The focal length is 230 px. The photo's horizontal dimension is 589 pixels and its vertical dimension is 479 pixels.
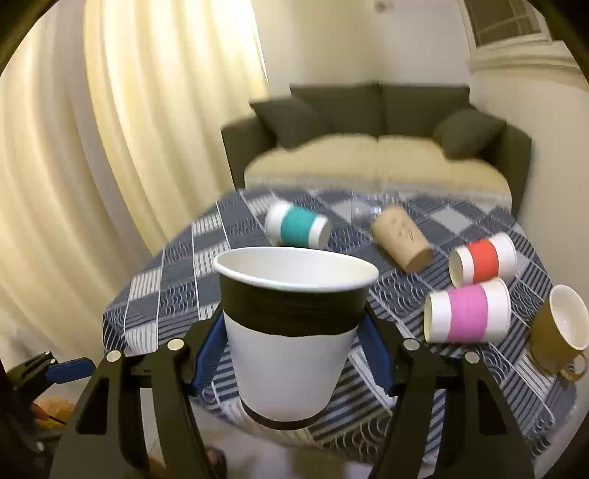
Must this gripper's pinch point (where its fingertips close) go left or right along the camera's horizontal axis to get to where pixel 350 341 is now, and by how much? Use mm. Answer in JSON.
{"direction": "right", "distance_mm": 24}

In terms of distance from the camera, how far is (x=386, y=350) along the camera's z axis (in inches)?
2.87

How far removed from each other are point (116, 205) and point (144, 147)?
300mm

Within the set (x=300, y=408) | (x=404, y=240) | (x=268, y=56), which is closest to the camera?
(x=300, y=408)

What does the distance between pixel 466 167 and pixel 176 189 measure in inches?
48.91

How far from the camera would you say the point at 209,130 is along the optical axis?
3.447 ft

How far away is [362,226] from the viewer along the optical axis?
1.338 ft

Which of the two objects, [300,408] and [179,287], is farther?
[179,287]

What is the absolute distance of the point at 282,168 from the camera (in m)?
0.897

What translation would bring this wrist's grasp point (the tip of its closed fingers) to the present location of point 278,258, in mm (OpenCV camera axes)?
(-10, -28, 8)

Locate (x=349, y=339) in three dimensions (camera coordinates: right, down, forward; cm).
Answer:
(2.4, 4.0, 8.8)

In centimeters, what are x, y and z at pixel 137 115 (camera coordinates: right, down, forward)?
(-63.7, -53.3, 65.7)

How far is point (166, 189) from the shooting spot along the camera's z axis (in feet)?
2.912

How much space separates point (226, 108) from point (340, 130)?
2.230 ft

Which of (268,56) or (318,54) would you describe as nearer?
(318,54)

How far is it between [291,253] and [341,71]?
57.72 inches

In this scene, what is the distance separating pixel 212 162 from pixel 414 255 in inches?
44.67

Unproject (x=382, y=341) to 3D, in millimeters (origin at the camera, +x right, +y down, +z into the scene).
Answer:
(36, 38, 78)

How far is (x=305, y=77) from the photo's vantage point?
119.0 centimetres

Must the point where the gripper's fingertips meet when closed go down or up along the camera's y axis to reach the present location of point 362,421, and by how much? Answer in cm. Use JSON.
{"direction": "down", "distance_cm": 12.5}

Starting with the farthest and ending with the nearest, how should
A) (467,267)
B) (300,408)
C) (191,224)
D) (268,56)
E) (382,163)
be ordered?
1. (268,56)
2. (382,163)
3. (191,224)
4. (467,267)
5. (300,408)

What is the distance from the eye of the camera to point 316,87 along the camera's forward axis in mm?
1103

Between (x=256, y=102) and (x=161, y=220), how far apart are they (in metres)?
0.706

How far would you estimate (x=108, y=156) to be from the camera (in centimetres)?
57.2

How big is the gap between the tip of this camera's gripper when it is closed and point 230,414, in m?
0.165

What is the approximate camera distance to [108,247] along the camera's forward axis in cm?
62.7

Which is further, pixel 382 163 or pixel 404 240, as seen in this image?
pixel 382 163
